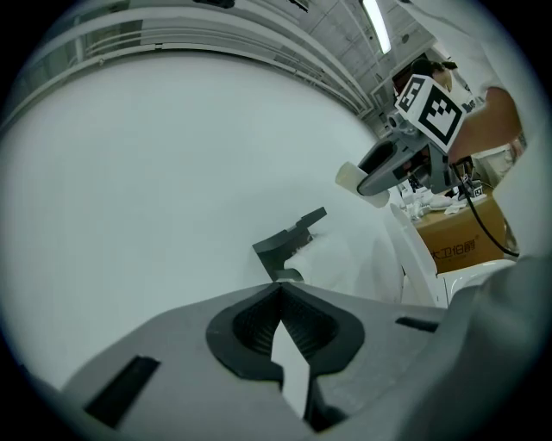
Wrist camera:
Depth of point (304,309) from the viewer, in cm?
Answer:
The camera is 7.0cm from point (304,309).
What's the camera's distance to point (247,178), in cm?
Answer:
33.0cm.
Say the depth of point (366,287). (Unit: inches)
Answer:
About 16.6in from the camera.
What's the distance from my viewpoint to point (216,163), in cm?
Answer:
The depth is 30.3cm.
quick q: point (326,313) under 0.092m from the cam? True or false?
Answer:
true
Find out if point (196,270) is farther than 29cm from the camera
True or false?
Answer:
false
